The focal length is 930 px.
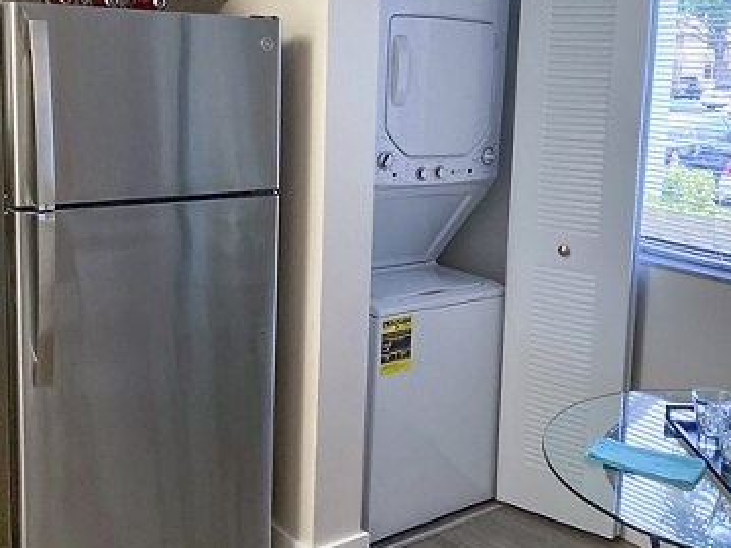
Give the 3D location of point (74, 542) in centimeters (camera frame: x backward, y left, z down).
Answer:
(-243, 73, 67)

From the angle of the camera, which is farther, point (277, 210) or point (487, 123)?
point (487, 123)

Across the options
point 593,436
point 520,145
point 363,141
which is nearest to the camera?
point 593,436

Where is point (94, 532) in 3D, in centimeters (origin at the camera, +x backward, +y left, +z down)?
(-246, 69, 65)

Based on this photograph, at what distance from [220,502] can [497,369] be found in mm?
1122

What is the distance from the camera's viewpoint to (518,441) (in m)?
3.33

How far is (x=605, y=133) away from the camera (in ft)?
9.63

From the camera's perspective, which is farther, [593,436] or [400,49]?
[400,49]

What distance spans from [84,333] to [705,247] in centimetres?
188

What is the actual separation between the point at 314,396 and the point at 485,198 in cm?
114

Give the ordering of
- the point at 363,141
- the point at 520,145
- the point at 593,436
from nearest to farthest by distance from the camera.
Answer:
the point at 593,436
the point at 363,141
the point at 520,145

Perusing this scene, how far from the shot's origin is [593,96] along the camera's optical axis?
9.65ft

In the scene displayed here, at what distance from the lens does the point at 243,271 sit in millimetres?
2572

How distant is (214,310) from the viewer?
8.33ft

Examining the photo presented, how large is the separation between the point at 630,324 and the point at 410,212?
82 cm

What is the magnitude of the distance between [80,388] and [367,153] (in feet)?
3.29

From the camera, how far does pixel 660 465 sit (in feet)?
6.68

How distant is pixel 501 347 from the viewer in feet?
10.8

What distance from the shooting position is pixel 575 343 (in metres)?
3.13

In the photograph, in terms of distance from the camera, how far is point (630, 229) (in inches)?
116

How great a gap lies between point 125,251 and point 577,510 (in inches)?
71.0

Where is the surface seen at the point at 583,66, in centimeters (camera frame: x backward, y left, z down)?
(-295, -70, -67)

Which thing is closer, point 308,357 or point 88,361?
point 88,361
